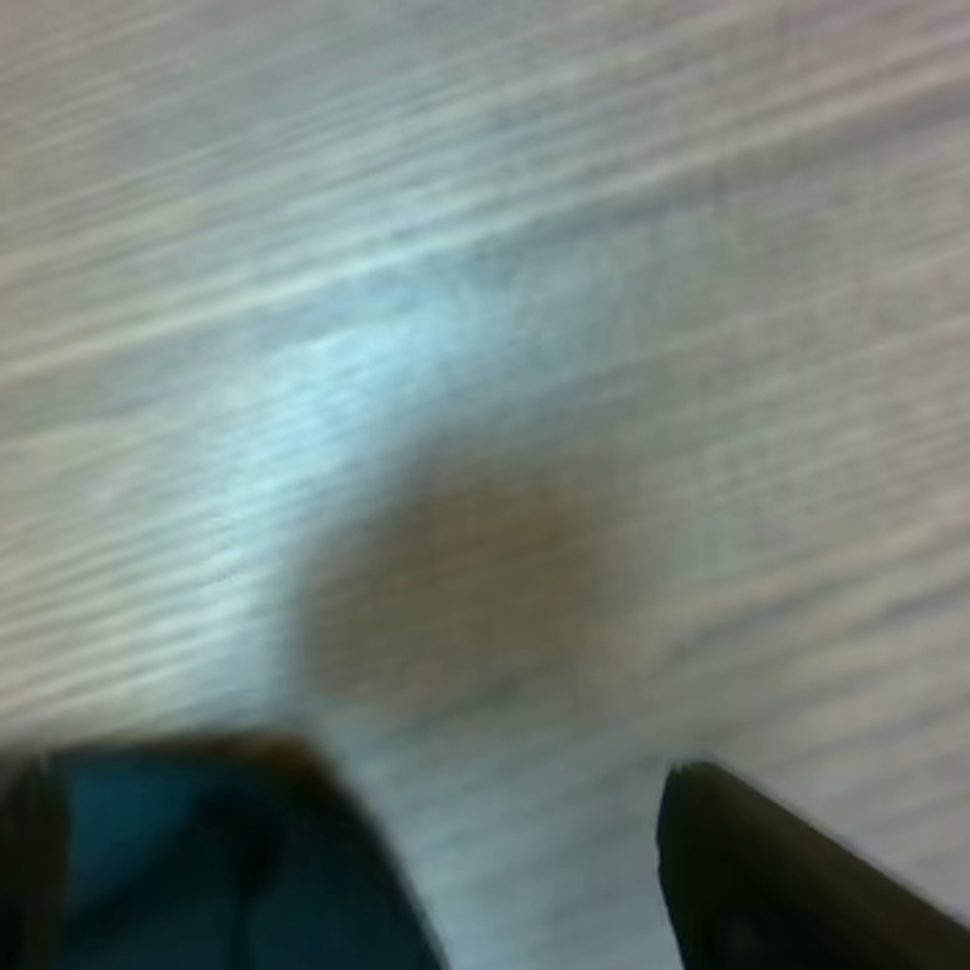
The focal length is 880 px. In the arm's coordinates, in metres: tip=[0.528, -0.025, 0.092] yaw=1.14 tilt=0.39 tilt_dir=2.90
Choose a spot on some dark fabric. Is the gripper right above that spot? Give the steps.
Dark fabric: pixel (235, 877)
Where the gripper would land: (396, 620)
Error right in the image: about -0.034 m
Error up in the image: about -0.055 m
Image right, in the arm's axes = (cos(yaw), sin(yaw)) = (cos(1.14), sin(1.14)) = (0.418, 0.909)
Image up, in the arm's axes = (-sin(yaw), cos(yaw)) = (-0.909, 0.418)
Move = error right * image right + error up * image up = -0.034 * (0.418, 0.909) + (-0.055) * (-0.909, 0.418) = (0.036, -0.054) m
Target = tip + move = (0.528, -0.025) + (0.036, -0.054) = (0.564, -0.079) m
Distance to move = sqrt(0.036^2 + (-0.054)^2) = 0.065 m
Lined up (within 0.02 m)? 0.065 >= 0.02, so no
